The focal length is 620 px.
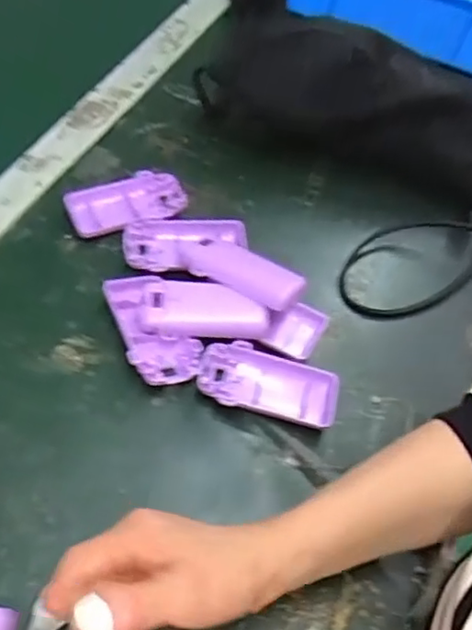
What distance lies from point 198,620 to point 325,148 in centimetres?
44.3

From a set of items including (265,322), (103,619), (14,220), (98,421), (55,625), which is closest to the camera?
(103,619)

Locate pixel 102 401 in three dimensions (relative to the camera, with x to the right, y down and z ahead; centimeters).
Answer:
(-9.3, 6.0, 42.0)

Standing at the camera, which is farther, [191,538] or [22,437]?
[22,437]

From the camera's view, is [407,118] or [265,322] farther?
[407,118]

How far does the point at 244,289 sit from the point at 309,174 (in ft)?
0.592

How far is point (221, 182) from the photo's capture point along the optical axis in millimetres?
575

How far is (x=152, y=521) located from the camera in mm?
296

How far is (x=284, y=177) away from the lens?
1.948 ft

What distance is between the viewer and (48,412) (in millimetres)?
405

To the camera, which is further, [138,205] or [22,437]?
[138,205]

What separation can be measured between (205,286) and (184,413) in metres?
0.099

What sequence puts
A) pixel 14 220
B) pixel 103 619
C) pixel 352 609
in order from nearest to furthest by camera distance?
pixel 103 619 → pixel 352 609 → pixel 14 220

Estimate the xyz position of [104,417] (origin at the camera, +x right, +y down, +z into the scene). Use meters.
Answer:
(-0.090, 0.070, 0.413)

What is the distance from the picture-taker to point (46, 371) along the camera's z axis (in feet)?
1.402

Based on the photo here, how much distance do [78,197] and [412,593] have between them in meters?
0.387

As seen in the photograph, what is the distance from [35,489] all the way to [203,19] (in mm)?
597

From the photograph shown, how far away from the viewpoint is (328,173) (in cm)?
59.1

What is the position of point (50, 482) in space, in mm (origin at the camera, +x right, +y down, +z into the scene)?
(-116, 105, 373)

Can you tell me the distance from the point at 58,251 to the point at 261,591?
0.317 m

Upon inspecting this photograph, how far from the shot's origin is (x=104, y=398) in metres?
0.422

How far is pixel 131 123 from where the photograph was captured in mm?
610

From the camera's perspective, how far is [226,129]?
61.4 centimetres
